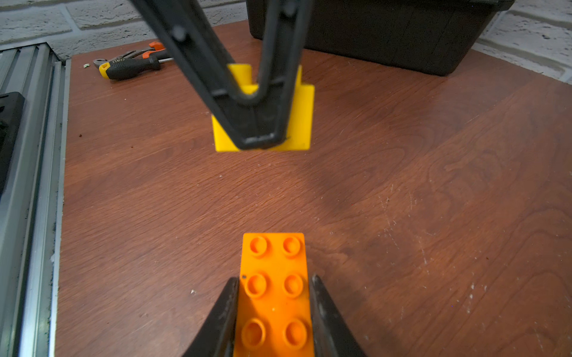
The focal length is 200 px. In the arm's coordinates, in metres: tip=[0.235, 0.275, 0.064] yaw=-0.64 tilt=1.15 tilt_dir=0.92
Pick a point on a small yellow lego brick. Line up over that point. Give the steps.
Small yellow lego brick: at (273, 331)
Where the gripper would land: (277, 289)
Error right in the picture ≈ -0.002 m
Error up in the picture ≈ -0.015 m
Picture right, in the arm's axes = (cos(yaw), sin(yaw)) = (cos(-0.64), sin(-0.64)) = (0.802, -0.597)
Picture up, in the arm's axes = (-sin(yaw), cos(yaw)) = (0.597, 0.802)
Move = error right × picture right + error up × picture up = -0.002 × (0.802, -0.597) + (-0.015) × (0.597, 0.802) = (-0.011, -0.011) m
New position = tip + move = (0.235, 0.275) + (-0.011, -0.011) = (0.224, 0.264) m
Distance to move = √((-0.011)² + (-0.011)²) = 0.016 m
Lined up before the move (within 0.02 m)? 0.016 < 0.02, so yes
